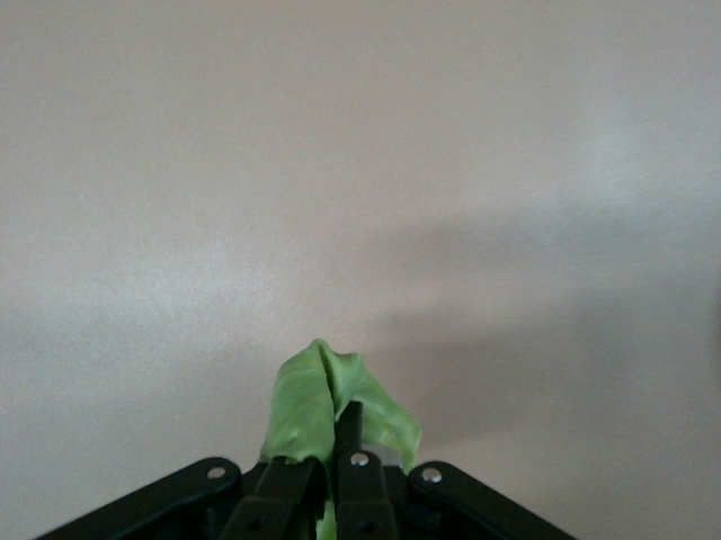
So how far away from us is pixel 336,372 in this picture?
1) 71 mm
2) 148 mm
=> 2)
Give the depth of pixel 91,288 relative to the camera.
1) 379 mm
2) 245 mm
=> 2)
Please report the distance between the lens and pixel 410,360.
1) 1071 mm
2) 246 mm
3) 2237 mm
4) 513 mm
=> 2)
Pixel 347,63 closer than pixel 337,369?
1) Yes
2) No
=> 2)
What is the distance between the camera and pixel 123,219?
1) 173 mm
2) 244 mm
=> 2)
Give me the range from the camera to pixel 401,272.
1) 245 mm
2) 496 mm
=> 1)
Distance between pixel 337,369 and pixel 123,219 please
1) 170 mm
2) 319 mm
=> 1)
